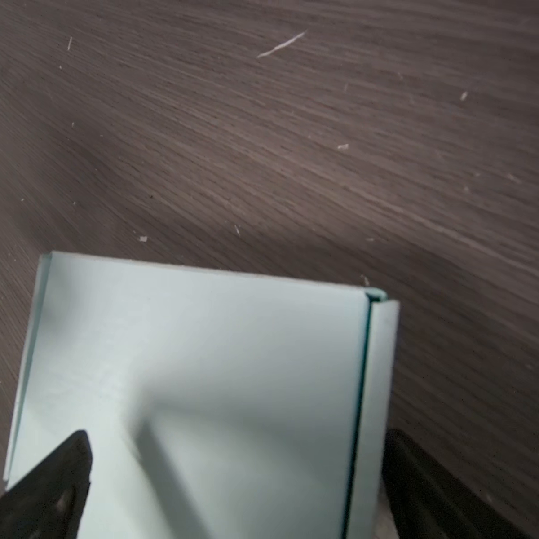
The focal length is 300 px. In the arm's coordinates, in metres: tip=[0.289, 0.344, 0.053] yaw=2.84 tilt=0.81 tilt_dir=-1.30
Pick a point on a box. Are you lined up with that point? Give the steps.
Box: at (219, 378)
Spot straight below the gripper: (234, 444)
Offset right in the picture ≈ -0.002 m
Offset up in the picture ≈ 0.019 m
Picture right, in the arm's axes = (cos(yaw), sin(yaw)) = (cos(2.84), sin(2.84)) = (-0.955, 0.297)
Picture up, in the arm's axes = (-sin(yaw), cos(yaw)) = (-0.297, -0.955)
Move = offset right × picture right + offset up × picture up = -0.002 × (-0.955, 0.297) + 0.019 × (-0.297, -0.955) = (-0.004, -0.019) m
Target = tip + move = (0.289, 0.344) + (-0.004, -0.019) = (0.285, 0.325) m
Length of the move = √((-0.004)² + (-0.019)²) = 0.019 m
Lined up (within 0.02 m)? 0.019 < 0.02, so yes
